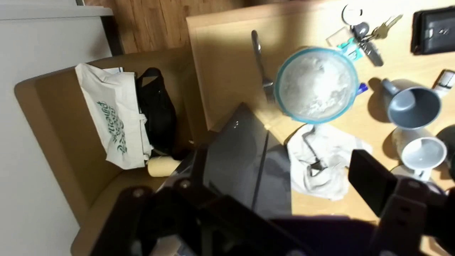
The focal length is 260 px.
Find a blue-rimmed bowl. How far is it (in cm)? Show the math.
Position in the image: (316, 85)
Edges: (277, 73), (355, 97)
Apparent size = √((355 - 277)² + (97 - 73)²) = 82 px
True size ≈ 16.3 cm
Distance = focal length · true size / apparent size = 260 · 16.3 / 82 = 51.7 cm
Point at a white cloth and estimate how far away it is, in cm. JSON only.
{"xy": [323, 159], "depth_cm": 62.4}
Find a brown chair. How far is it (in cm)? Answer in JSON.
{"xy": [64, 142], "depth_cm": 101.0}
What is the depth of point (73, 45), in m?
1.19
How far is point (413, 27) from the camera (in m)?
0.50
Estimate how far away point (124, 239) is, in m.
0.08
